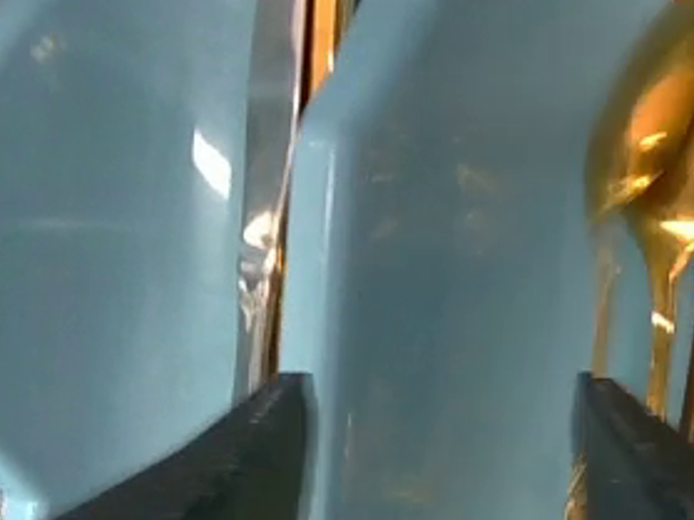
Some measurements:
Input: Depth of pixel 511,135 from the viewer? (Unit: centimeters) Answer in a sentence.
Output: The estimated depth of pixel 511,135 from the camera is 22.5 cm.
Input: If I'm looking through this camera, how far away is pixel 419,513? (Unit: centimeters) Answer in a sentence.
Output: The range from the camera to pixel 419,513 is 22.8 cm.
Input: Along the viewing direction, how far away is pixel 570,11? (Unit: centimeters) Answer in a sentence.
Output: Seen from the camera, pixel 570,11 lies at a depth of 22.7 cm.
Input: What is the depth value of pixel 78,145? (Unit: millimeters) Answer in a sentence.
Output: From the viewpoint of this photo, pixel 78,145 is 284 mm away.
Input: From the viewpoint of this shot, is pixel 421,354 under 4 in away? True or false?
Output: false
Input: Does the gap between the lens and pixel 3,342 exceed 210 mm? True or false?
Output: true
